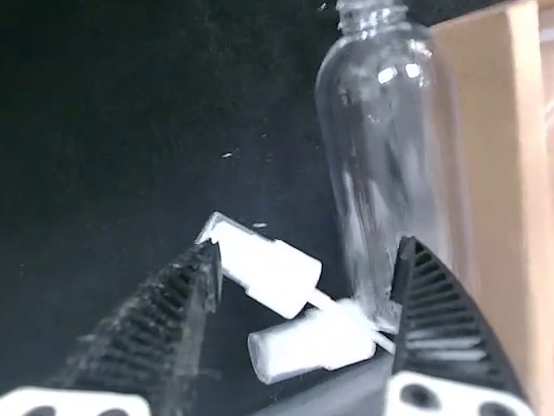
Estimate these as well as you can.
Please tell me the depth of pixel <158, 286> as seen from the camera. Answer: 10.9 centimetres
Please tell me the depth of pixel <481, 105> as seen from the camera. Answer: 13.9 centimetres
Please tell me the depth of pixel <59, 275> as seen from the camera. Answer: 16.1 centimetres
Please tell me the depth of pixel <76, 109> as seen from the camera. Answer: 14.9 centimetres
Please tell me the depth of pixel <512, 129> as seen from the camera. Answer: 12.9 centimetres
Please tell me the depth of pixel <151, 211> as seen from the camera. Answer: 16.2 centimetres
